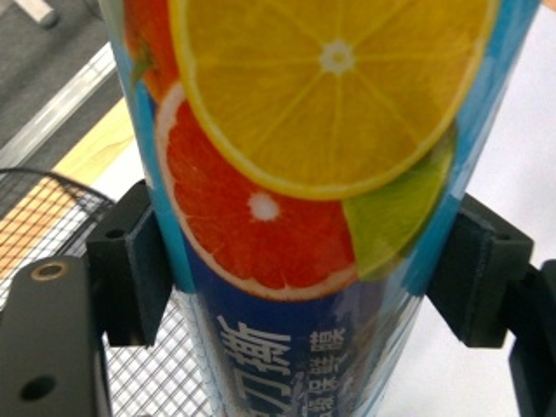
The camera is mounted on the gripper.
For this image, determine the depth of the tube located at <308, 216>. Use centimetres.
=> 5.8cm
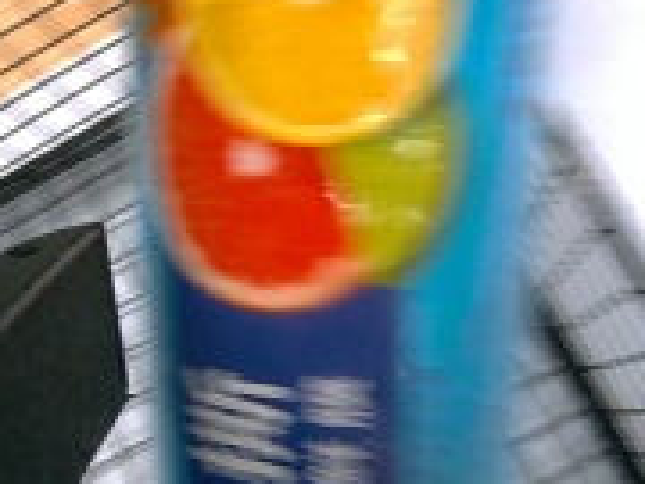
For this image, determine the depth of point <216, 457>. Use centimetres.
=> 10.1cm
